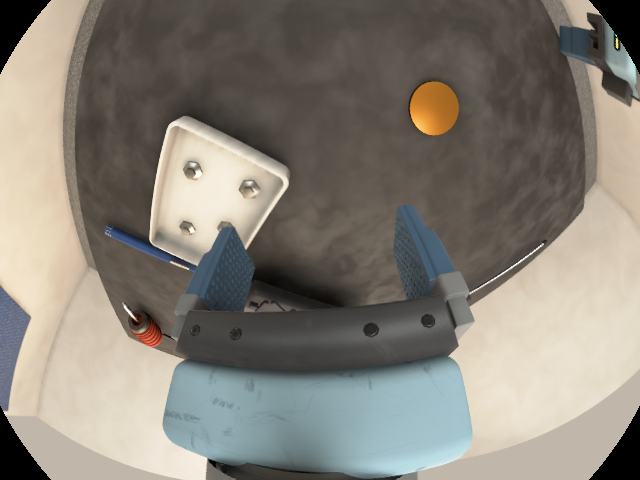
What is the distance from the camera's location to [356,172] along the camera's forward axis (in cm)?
20.0

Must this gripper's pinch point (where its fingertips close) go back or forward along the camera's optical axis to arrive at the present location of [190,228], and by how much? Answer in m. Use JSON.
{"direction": "forward", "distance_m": 0.094}

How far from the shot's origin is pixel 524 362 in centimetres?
122.1

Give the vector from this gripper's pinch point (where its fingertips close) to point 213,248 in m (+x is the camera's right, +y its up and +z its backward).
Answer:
(-0.057, -0.005, 0.022)

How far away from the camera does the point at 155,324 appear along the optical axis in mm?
429

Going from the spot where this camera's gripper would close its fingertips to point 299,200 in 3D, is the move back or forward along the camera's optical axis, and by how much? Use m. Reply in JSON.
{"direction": "forward", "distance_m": 0.089}

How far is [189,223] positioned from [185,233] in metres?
0.013

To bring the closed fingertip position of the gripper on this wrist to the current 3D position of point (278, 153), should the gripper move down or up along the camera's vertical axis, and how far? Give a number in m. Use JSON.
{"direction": "up", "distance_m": 0.078}

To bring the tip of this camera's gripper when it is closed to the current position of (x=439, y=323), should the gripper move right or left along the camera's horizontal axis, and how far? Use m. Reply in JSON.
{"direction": "right", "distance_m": 0.038}

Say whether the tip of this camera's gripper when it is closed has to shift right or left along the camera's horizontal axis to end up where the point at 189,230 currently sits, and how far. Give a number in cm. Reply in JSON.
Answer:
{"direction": "left", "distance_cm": 15.3}

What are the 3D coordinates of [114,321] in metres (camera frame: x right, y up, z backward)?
(-2.157, -0.855, -1.433)

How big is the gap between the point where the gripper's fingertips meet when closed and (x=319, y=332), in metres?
0.076

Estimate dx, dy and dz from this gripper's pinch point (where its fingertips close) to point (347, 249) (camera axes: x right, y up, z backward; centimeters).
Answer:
(3.7, -1.2, -14.3)

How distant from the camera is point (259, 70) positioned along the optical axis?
129 millimetres

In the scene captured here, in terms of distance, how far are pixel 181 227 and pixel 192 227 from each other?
0.049 feet

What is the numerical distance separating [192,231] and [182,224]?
0.015 m

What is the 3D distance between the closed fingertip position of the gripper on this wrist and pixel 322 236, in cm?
12.5

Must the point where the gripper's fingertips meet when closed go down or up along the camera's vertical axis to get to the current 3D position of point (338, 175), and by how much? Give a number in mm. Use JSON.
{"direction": "up", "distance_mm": 62}

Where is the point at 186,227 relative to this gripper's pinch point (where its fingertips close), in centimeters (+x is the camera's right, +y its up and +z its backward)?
(-15.6, 1.5, -9.2)

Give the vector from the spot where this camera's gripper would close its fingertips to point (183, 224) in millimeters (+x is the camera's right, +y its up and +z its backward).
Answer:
(-159, 18, -90)
